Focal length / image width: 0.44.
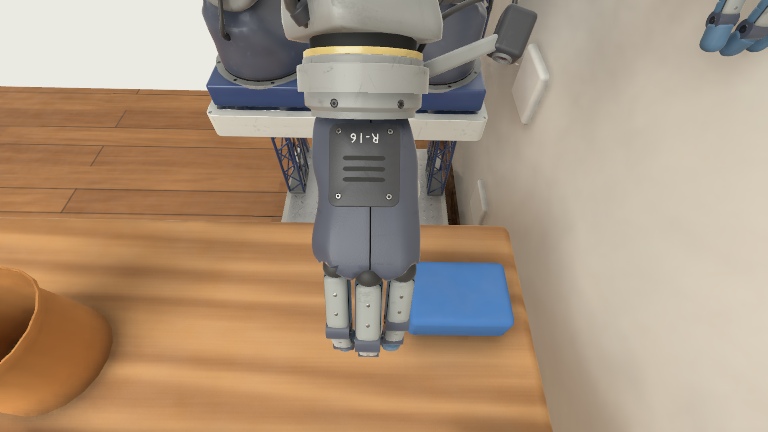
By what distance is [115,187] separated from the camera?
153.8 centimetres

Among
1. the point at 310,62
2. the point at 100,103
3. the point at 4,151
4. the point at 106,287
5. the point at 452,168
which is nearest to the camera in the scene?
the point at 310,62

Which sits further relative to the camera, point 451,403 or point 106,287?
point 106,287

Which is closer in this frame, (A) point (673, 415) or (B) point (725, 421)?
(B) point (725, 421)

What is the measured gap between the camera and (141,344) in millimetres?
418

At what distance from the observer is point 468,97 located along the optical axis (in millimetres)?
541

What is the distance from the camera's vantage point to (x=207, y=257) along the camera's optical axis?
0.483 metres

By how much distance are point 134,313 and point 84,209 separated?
1.410 m

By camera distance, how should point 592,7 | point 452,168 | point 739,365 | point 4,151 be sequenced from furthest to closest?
point 4,151 > point 452,168 > point 592,7 > point 739,365

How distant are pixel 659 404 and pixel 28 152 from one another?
2.399 meters

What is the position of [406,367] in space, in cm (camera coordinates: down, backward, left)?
(17.7, -40.9, -2.6)

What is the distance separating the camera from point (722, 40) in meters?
0.235

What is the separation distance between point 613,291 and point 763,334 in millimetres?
181

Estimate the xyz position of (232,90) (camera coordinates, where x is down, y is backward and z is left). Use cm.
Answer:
(-19.2, -53.5, 23.2)

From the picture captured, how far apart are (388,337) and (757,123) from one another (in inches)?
13.75

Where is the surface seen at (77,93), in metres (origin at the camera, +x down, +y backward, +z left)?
(-0.663, -1.889, 1.658)

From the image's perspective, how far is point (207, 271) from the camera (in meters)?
0.472

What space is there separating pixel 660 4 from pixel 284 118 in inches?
19.76

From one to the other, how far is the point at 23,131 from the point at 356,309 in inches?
93.99

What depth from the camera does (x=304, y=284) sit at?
1.521ft

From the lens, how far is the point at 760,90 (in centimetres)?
28.6

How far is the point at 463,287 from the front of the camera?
412 mm

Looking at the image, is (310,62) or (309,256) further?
(309,256)
